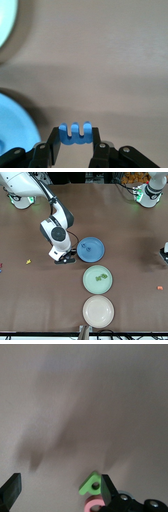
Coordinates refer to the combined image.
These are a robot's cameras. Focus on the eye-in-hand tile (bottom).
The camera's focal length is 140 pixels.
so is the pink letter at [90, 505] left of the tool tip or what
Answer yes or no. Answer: No
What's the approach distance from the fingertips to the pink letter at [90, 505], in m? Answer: 0.007 metres
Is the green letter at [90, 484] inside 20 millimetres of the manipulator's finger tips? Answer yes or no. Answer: No
